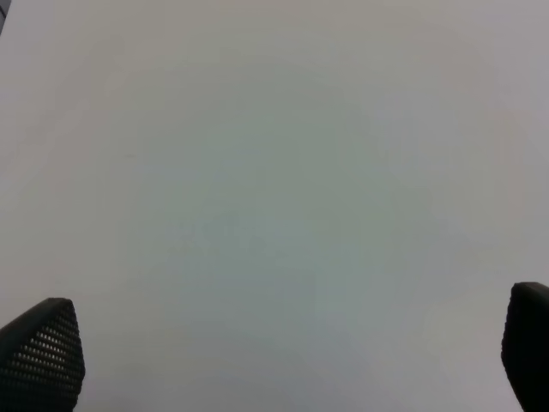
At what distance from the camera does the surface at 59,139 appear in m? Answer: 0.471 m or so.
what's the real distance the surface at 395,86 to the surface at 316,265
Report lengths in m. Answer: Around 0.199 m.
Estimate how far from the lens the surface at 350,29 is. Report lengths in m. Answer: I'd say 0.531 m.
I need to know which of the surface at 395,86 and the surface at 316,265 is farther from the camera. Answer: The surface at 395,86 is further.
